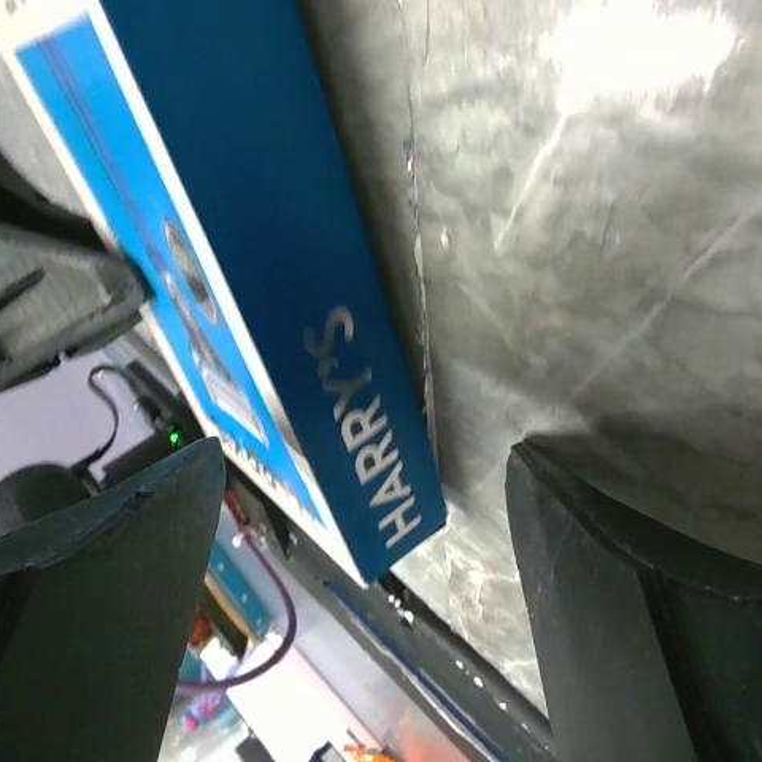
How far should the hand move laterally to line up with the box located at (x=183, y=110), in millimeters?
left: 31 mm
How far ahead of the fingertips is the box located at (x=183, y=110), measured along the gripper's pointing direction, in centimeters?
2.9 cm
